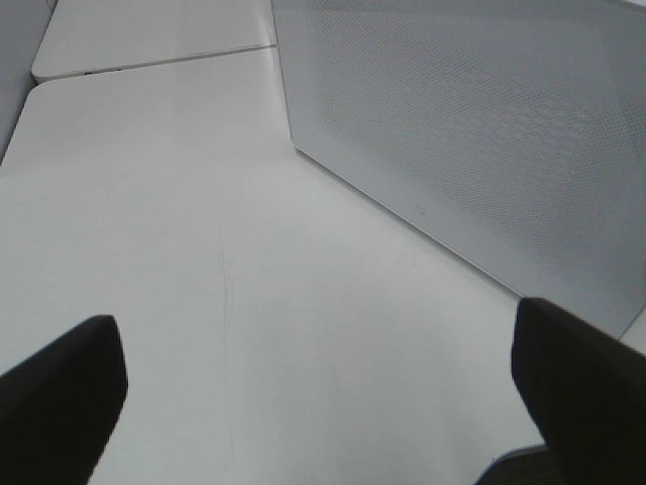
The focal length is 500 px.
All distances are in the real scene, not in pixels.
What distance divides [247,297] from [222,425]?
0.356 ft

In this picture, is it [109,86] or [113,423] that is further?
[109,86]

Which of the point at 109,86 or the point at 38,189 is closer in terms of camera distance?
the point at 38,189

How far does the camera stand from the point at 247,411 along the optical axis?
0.374 meters

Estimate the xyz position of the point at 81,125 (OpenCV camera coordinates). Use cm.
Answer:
(-29.6, -11.7, 62.1)

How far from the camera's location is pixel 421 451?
0.346 m

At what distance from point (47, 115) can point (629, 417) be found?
2.317ft

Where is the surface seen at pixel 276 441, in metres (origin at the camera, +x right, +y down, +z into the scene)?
(-0.032, 0.158, 0.359)

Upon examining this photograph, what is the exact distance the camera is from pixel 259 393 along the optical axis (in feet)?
1.254

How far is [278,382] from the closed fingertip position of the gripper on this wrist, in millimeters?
284

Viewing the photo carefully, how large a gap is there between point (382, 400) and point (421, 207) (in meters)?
0.163

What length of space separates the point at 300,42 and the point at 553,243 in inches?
10.15

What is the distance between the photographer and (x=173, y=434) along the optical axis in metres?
0.368

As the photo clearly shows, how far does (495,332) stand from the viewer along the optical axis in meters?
0.398

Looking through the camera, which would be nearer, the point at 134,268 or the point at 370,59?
the point at 370,59

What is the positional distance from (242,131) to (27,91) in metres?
0.331

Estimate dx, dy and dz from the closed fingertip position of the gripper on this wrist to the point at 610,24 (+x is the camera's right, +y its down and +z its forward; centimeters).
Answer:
(13.4, -12.2, 11.2)

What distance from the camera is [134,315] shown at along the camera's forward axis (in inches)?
17.22

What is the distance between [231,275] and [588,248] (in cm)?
28.9

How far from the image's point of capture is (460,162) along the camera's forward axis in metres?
0.362

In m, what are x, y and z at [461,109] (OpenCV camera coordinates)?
(0.093, -0.073, 0.332)

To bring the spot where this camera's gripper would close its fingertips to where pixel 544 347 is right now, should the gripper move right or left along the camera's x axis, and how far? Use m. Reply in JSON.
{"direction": "right", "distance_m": 0.048}

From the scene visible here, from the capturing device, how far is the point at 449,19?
29.9 centimetres

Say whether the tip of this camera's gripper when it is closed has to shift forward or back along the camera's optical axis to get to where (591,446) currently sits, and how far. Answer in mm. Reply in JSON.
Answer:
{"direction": "back", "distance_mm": 28}

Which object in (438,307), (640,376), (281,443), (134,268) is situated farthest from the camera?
(134,268)

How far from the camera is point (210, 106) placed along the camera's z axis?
2.044ft

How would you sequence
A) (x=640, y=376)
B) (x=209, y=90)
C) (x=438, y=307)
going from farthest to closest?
(x=209, y=90)
(x=438, y=307)
(x=640, y=376)
